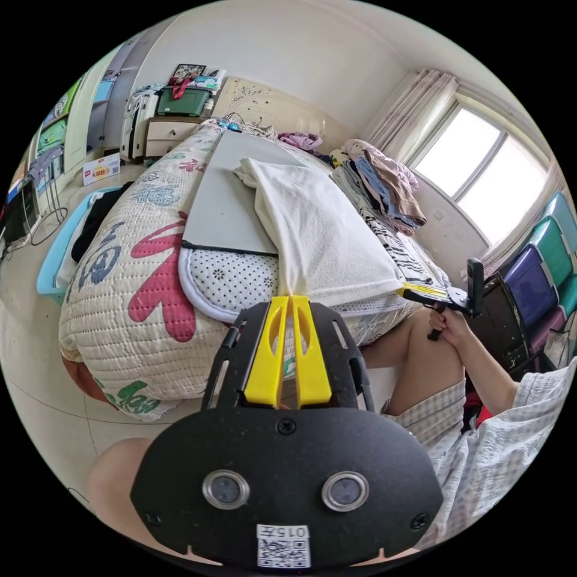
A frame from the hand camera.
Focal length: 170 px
Question: Can you tell how far pixel (250, 352) is from the camera? No need to be exact.
Answer: 78 millimetres

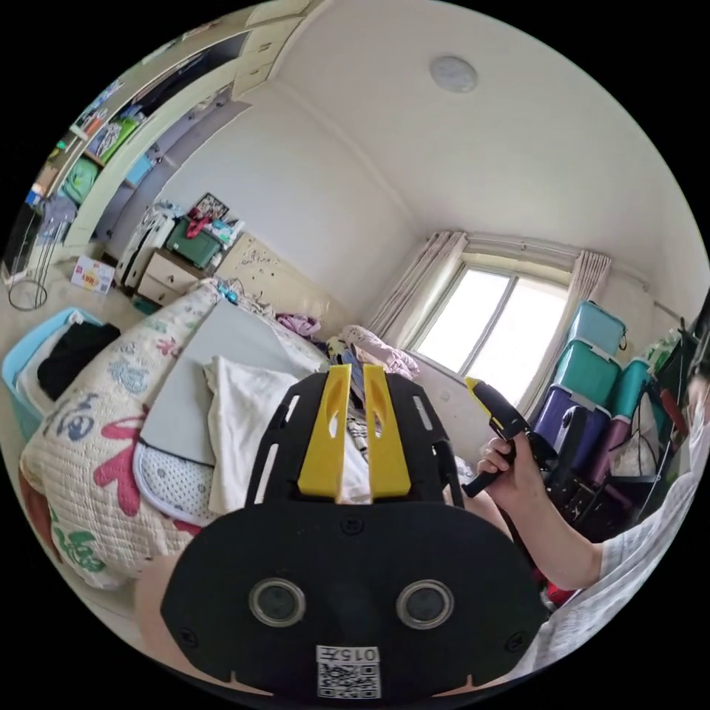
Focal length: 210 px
Question: Can you tell how far pixel (345, 293) is from the camera? No need to be exact.
Answer: 2822 millimetres

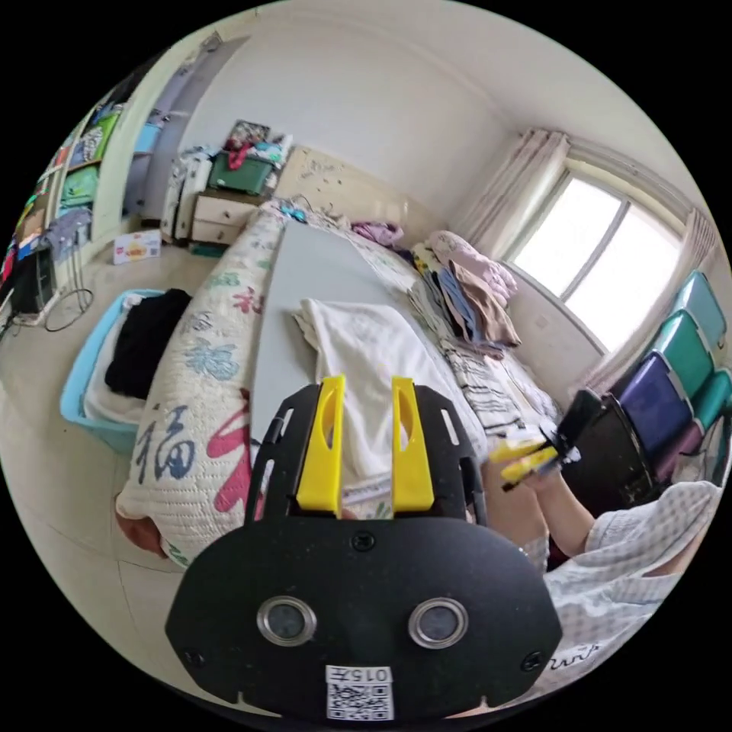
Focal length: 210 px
Question: Can you tell how far pixel (275, 347) is from the camera? No need to be exact.
Answer: 343 millimetres

